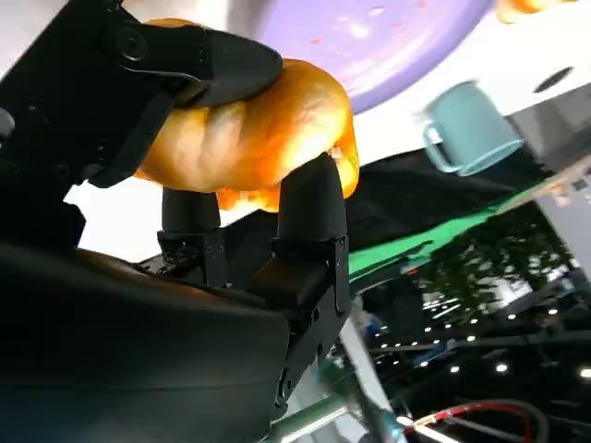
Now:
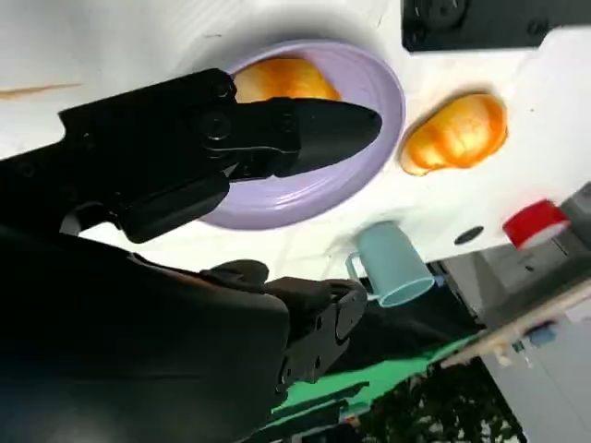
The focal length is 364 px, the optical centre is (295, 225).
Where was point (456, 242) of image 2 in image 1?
[537, 90]
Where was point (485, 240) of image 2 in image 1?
[570, 82]
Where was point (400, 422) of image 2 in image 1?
[451, 265]
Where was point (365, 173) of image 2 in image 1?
[456, 35]
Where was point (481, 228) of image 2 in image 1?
[568, 69]
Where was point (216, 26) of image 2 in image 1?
out of view
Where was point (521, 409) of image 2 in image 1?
[575, 243]
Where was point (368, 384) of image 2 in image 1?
[432, 242]
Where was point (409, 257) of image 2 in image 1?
[491, 118]
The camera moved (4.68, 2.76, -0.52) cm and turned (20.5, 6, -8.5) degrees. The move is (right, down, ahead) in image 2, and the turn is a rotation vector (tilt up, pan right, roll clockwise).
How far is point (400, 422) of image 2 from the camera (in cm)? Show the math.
Match in image 1: (451, 265)
Lens distortion: small
With the camera's turn undone = (451, 265) rotated by (-20.5, -6, 8.5) degrees = (405, 427)
Disparity in x = 405 - 400 = 5 px, too small to triangulate
Depth ≈ 351.2 cm
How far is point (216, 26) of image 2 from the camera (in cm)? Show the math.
Match in image 1: out of view, so can't triangulate
Depth ≈ 21.4 cm
